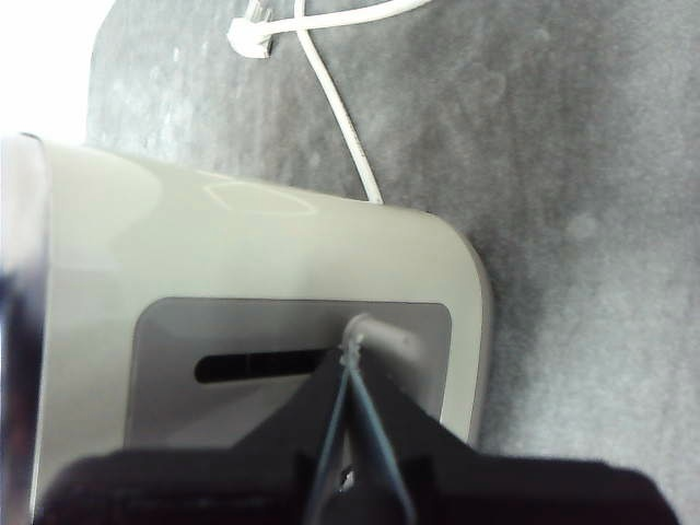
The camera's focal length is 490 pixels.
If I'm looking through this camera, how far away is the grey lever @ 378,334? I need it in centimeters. The depth is 15.3 cm.
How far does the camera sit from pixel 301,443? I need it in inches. Approximately 3.2 in.
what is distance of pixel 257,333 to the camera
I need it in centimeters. About 12.6 cm from the camera.
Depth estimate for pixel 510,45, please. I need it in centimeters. About 21.8 cm.
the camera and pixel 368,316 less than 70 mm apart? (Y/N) N
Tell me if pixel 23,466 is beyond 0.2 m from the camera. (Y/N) N
